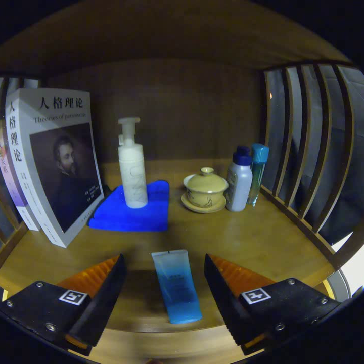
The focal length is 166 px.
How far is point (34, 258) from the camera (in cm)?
18.1
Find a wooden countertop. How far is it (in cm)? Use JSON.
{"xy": [260, 242], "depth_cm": 21.7}
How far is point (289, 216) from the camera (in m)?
0.259
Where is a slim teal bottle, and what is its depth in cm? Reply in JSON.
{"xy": [258, 172], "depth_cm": 28.4}
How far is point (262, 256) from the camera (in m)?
0.190
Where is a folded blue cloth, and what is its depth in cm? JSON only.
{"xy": [133, 213], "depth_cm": 27.3}
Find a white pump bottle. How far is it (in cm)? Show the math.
Pixel: (132, 164)
Endpoints: (119, 164), (144, 161)
Span in pixels = sqrt((144 - 119)^2 + (164 - 161)^2) = 25 px
True span: about 4.2 cm
Distance from the camera = focal length * true span / span in pixels = 166 * 4.2 / 25 = 27.9 cm
